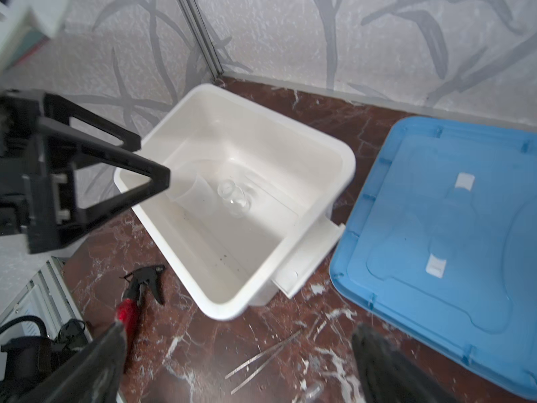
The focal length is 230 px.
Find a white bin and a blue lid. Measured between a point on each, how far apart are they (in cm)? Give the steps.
White bin: at (234, 259), depth ≈ 43.5 cm
Blue lid: at (451, 254), depth ≈ 31.8 cm
Difference across the image ≈ 30.8 cm
Depth difference = 43.5 - 31.8 = 11.7 cm
Straight-line distance = √(difference across the image² + depth difference²) = √(30.8² + 11.7²) = 32.9 cm
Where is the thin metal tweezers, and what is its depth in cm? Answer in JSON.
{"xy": [274, 349], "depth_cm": 34.9}
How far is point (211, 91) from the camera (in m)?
0.406
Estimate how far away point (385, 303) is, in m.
0.321
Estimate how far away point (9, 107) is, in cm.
14.4
